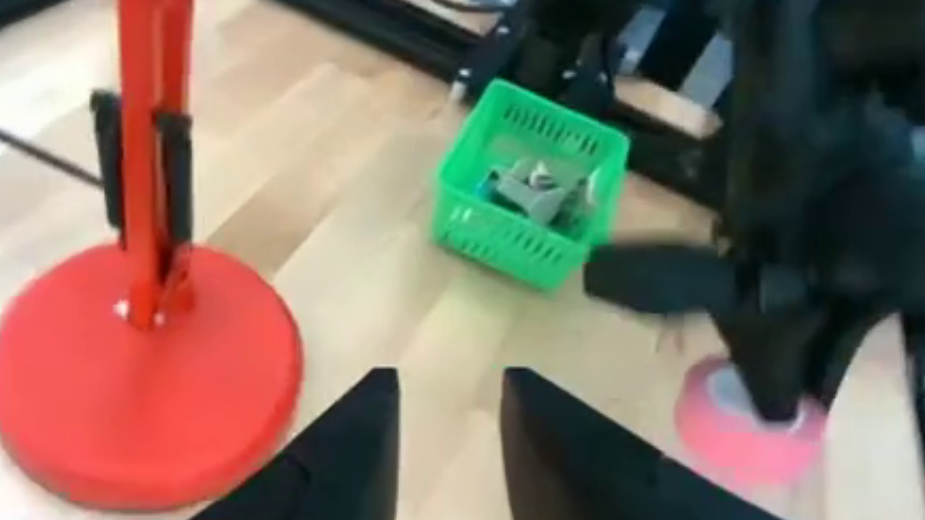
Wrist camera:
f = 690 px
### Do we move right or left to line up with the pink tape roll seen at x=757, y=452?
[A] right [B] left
A

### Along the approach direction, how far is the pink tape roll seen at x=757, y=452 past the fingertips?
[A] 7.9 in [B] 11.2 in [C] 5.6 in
A

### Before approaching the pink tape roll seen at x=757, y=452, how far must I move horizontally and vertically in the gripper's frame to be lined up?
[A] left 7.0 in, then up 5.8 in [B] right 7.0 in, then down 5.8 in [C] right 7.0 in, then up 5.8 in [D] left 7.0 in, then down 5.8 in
B

